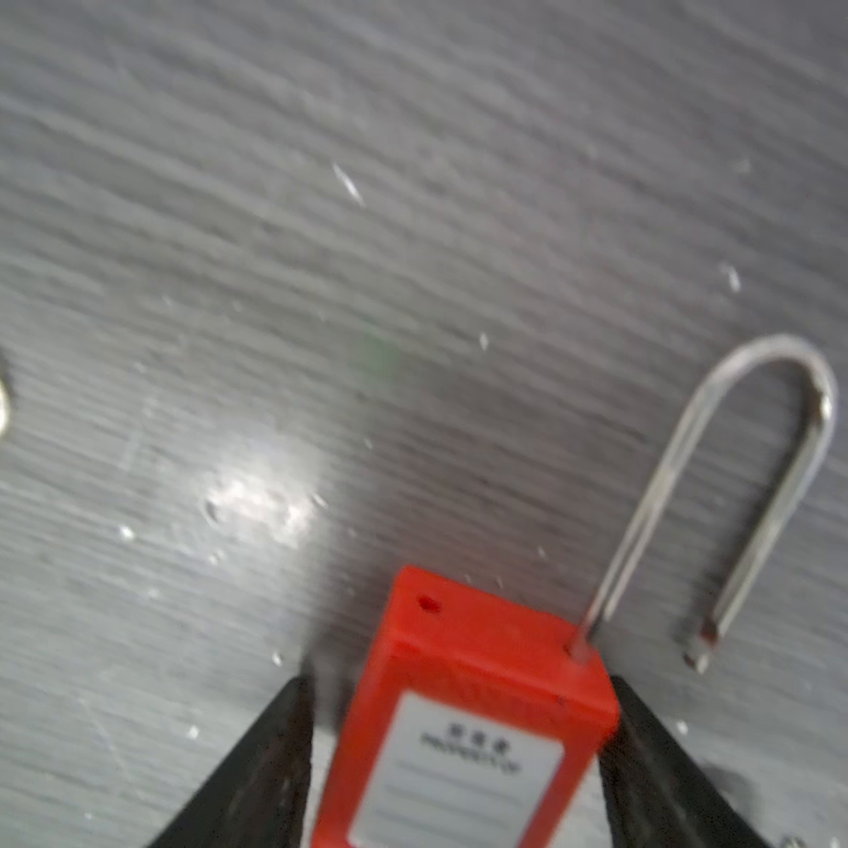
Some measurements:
How much lateral travel brings the tool tip in line with the red padlock near [486, 711]?

Best guess: 0.5 centimeters to the right.

